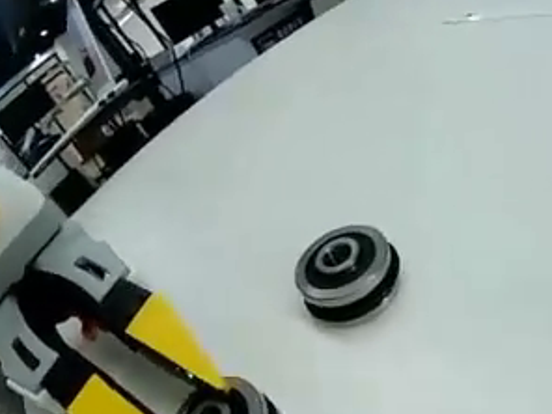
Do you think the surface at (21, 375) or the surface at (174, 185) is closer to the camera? surface at (21, 375)
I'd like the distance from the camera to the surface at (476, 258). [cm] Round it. 14
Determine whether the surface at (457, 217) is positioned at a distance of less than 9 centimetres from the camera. No.
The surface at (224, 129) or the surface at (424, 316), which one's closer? surface at (424, 316)
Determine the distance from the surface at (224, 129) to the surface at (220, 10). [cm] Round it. 255
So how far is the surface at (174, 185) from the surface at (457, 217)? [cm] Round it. 30
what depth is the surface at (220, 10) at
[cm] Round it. 260
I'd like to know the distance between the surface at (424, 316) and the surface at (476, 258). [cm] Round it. 3
